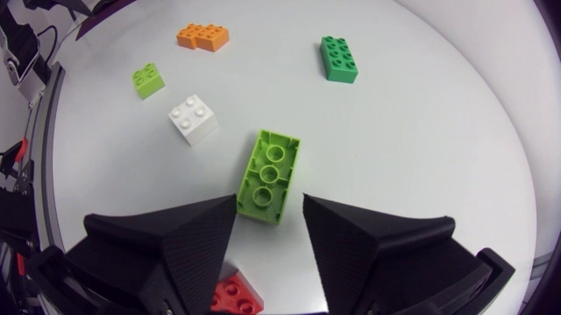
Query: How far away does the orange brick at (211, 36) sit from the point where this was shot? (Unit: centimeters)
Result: 20.5 centimeters
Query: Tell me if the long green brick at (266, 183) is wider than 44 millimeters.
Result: No
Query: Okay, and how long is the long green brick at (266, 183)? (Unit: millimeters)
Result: 63 millimeters
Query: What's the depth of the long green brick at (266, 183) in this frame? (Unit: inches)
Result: 5.2 inches
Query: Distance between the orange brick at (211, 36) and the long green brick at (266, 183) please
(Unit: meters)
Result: 0.187 meters
